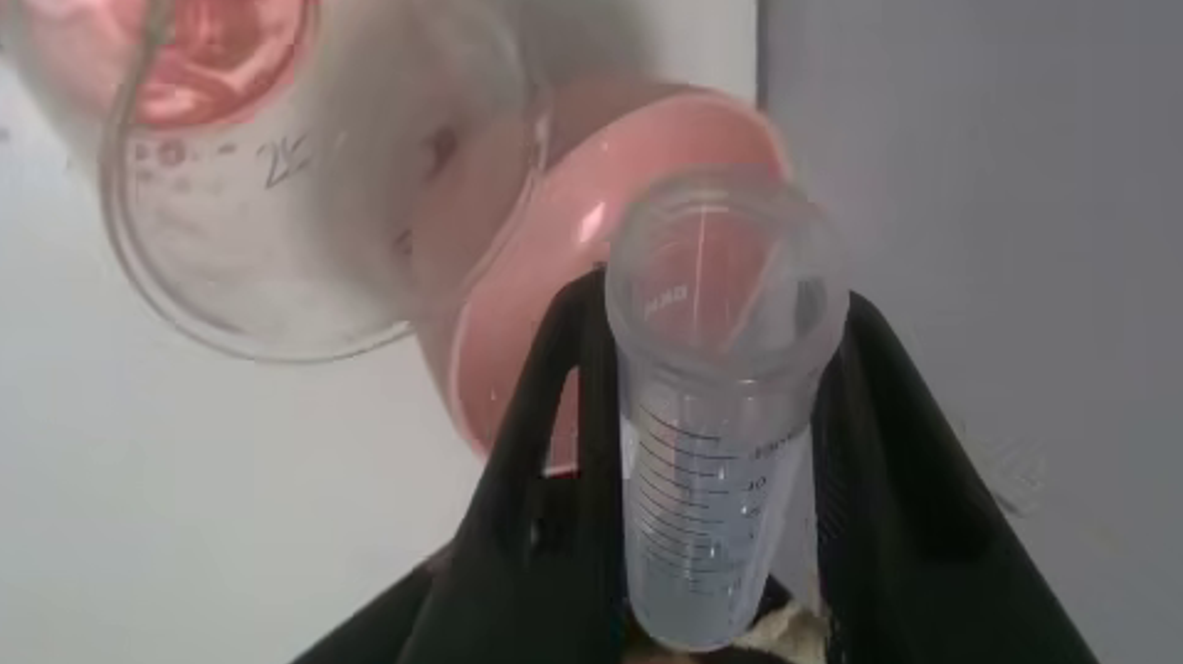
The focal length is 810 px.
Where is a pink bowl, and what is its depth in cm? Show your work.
Position in the image: (635, 117)
Opposite edges: (428, 361), (719, 93)
Size in the image = √((719 - 428)² + (361 - 93)²) = 396 px
Real size ≈ 11.8 cm
Depth = focal length × real size / size in the image = 810 × 11.8 / 396 = 24.1 cm
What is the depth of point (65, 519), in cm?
25.5
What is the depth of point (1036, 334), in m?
0.334
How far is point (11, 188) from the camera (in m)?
0.196
